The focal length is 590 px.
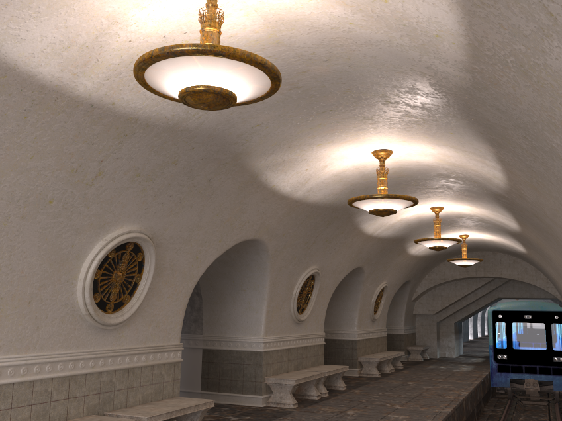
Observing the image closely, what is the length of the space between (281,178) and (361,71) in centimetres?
315

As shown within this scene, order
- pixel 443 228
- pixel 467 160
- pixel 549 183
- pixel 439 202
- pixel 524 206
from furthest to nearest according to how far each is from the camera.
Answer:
pixel 443 228, pixel 439 202, pixel 524 206, pixel 467 160, pixel 549 183

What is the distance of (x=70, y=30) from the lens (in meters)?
4.42

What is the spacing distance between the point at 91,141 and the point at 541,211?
6126 mm

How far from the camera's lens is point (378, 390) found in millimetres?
13035

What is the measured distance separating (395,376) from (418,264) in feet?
15.8

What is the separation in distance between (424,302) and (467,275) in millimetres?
2193

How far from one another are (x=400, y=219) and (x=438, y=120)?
7.15m

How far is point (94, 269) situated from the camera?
21.1 ft

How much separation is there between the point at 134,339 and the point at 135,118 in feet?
10.0

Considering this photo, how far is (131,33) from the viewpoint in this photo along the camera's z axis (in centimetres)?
468

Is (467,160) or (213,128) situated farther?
(467,160)

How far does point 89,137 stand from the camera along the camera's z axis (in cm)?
554

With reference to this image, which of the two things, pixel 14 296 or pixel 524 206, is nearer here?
pixel 14 296

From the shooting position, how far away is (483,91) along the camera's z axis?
4.81 meters

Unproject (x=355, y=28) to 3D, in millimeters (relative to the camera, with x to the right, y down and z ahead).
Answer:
(590, -1445, 4668)

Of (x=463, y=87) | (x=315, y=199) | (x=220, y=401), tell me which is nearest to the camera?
(x=463, y=87)

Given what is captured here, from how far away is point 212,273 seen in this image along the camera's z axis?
36.2 ft

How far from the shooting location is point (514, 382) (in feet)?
57.0

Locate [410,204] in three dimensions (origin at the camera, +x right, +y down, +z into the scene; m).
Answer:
(1.84, -0.08, 8.33)

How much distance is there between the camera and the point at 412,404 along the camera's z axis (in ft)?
36.4

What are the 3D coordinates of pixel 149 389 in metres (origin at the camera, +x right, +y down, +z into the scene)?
(-1.70, 2.33, 7.64)

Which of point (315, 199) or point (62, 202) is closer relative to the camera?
point (62, 202)
